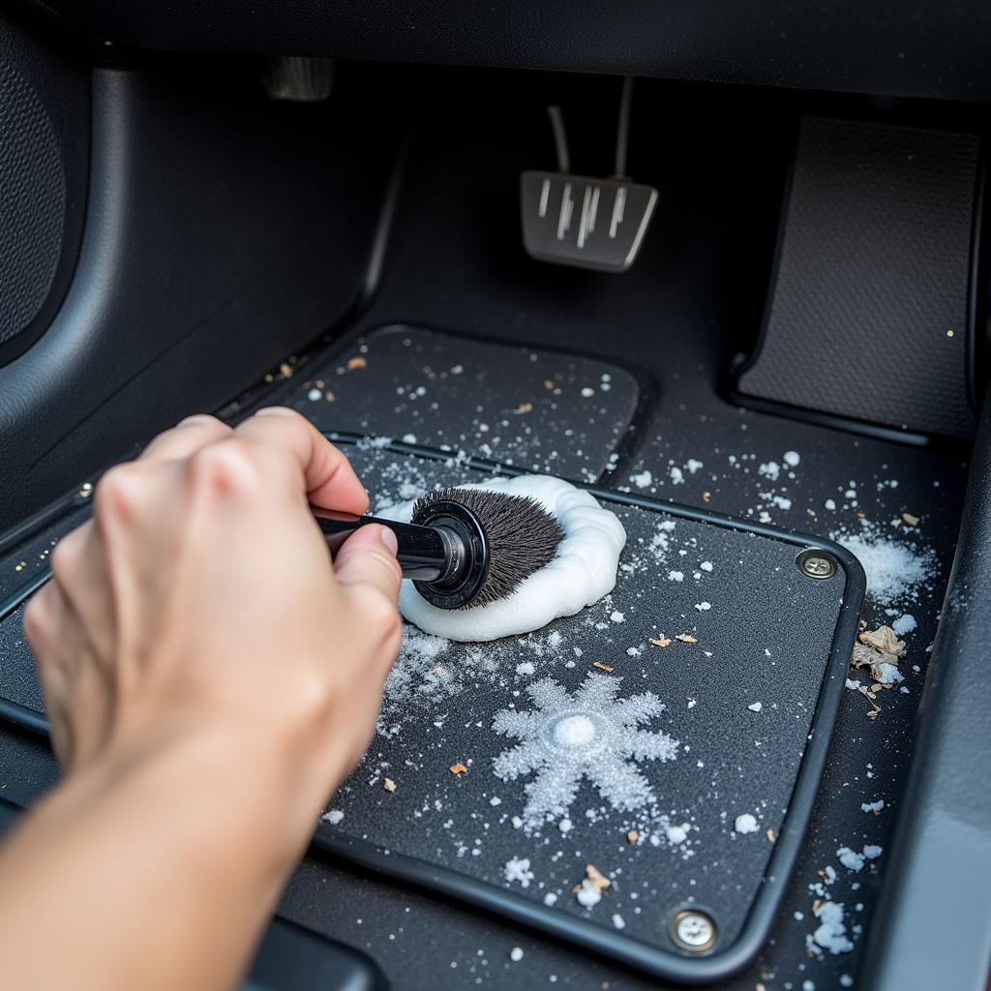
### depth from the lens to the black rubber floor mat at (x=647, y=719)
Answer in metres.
0.764 metres

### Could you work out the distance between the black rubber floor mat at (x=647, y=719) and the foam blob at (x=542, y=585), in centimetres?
9.4 centimetres

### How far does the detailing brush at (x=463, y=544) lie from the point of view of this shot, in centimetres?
77.9 centimetres

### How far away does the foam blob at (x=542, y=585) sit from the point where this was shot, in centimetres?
81.1 centimetres

